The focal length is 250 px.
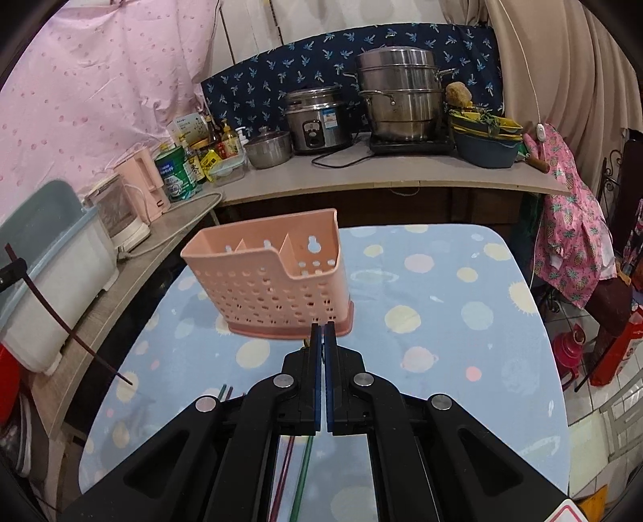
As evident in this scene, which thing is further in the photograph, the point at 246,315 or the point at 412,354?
the point at 246,315

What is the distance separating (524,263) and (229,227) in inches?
38.09

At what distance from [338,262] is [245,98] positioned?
1.20 m

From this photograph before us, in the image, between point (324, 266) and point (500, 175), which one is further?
point (500, 175)

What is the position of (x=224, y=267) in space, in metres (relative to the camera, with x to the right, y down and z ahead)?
(-0.107, -0.003, 0.257)

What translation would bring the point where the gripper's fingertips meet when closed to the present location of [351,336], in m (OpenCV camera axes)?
(0.035, 0.048, 0.177)

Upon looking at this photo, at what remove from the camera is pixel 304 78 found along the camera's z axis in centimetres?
87.7

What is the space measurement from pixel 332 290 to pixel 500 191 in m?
0.68

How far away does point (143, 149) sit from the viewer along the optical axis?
1.804ft

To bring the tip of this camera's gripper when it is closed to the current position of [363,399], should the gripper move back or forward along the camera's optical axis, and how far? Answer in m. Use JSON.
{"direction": "back", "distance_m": 0.057}

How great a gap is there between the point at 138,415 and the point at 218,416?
0.36 m

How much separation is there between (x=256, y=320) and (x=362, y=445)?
20.2cm

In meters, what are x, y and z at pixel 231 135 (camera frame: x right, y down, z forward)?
(-0.420, -0.618, 0.966)

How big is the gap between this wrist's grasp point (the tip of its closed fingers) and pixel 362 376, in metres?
0.05

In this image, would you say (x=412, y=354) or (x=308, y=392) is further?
(x=412, y=354)

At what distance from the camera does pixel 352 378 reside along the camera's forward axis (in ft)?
0.26

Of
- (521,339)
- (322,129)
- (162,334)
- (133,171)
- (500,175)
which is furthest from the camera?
(322,129)

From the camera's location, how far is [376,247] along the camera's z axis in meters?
0.43

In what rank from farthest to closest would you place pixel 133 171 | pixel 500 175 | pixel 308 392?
pixel 133 171, pixel 500 175, pixel 308 392

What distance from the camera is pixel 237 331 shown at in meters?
0.35

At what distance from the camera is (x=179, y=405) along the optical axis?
264 millimetres

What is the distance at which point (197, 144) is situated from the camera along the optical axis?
97.1 centimetres

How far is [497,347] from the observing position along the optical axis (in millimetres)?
236

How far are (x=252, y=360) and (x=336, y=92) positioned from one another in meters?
0.91

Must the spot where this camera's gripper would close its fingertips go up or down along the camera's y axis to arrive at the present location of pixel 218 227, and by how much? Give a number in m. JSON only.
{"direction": "up", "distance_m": 0.092}

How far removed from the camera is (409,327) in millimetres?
295

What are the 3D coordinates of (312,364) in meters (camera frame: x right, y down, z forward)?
(-0.004, 0.036, 0.089)
